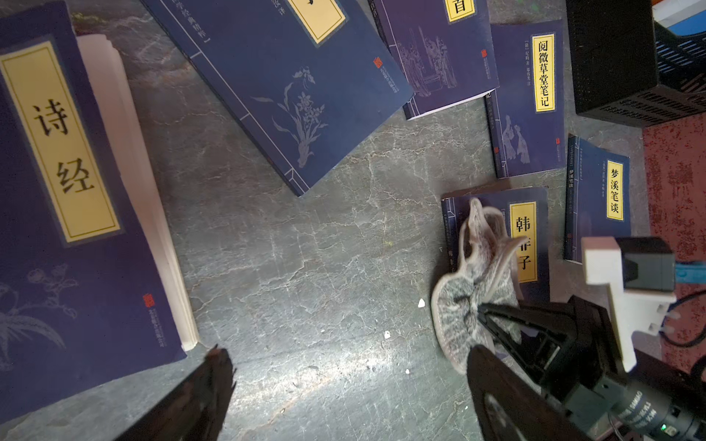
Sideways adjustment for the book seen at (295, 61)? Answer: left: 4.4 centimetres
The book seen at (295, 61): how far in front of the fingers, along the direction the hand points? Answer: approx. 17.0 centimetres
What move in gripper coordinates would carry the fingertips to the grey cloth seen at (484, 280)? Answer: right: 13.3 centimetres; down: 7.5 centimetres; forward: 13.2 centimetres
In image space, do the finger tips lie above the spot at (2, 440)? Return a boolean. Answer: true
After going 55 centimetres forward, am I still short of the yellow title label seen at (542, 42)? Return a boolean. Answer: false
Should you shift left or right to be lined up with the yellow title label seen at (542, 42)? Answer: right
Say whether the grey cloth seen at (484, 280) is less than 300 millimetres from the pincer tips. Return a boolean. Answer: true
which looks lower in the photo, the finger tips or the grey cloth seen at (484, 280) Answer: the finger tips
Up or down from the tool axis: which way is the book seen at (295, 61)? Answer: up
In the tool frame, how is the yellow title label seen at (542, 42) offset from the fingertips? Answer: right: 26.1 centimetres; up: 13.7 centimetres; forward: 33.7 centimetres
